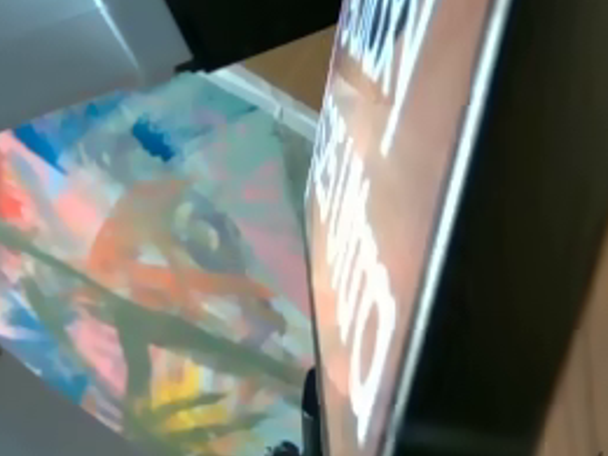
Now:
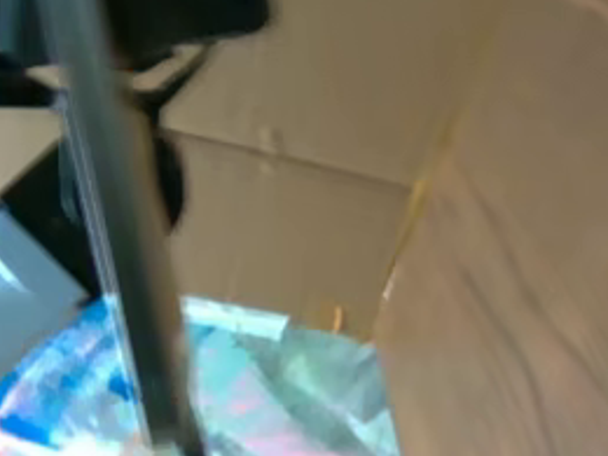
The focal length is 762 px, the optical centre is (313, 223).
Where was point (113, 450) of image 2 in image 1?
[115, 191]
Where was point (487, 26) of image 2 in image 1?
out of view
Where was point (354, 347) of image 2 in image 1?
hidden
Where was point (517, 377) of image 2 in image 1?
hidden
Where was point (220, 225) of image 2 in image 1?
hidden
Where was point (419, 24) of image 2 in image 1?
out of view
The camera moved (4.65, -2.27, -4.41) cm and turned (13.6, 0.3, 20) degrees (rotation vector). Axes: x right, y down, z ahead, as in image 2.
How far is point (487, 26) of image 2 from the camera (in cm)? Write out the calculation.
In image 1: out of view, so can't triangulate
Depth ≈ 75.8 cm
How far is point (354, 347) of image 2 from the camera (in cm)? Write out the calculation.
In image 1: hidden, so can't triangulate
Depth ≈ 94.7 cm
